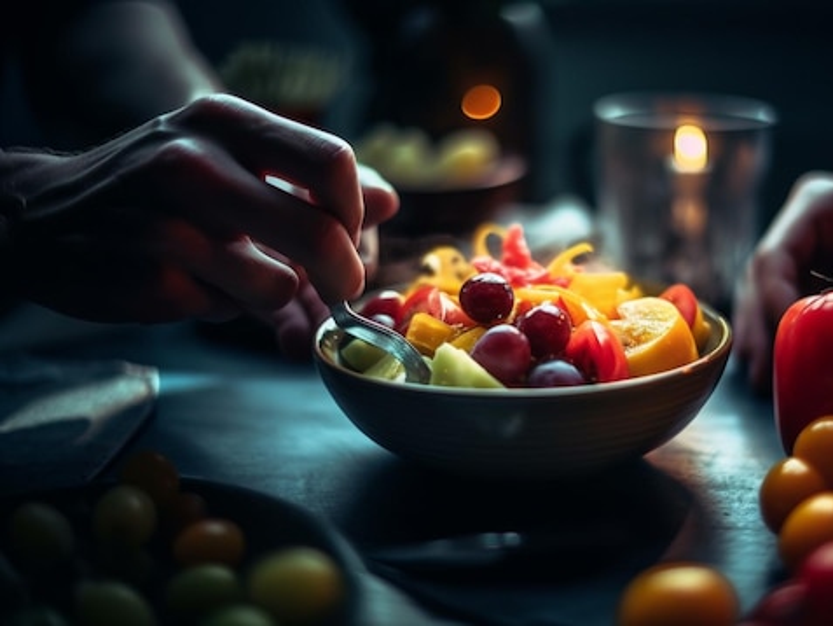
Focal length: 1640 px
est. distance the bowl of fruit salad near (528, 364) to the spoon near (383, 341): 0.058 m
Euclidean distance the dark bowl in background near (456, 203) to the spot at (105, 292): 0.336 m
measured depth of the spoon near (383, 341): 0.624 m
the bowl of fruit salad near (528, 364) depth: 0.610 m
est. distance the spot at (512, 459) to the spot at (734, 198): 0.398 m
